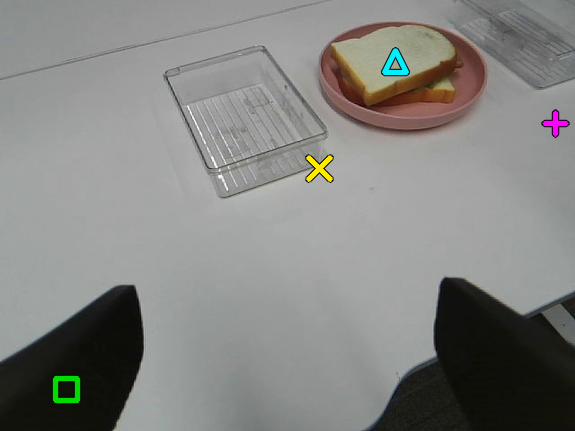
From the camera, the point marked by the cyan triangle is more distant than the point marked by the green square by 45.2 centimetres.
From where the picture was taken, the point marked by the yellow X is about 49.3 centimetres away.
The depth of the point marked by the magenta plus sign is 53.0 centimetres.
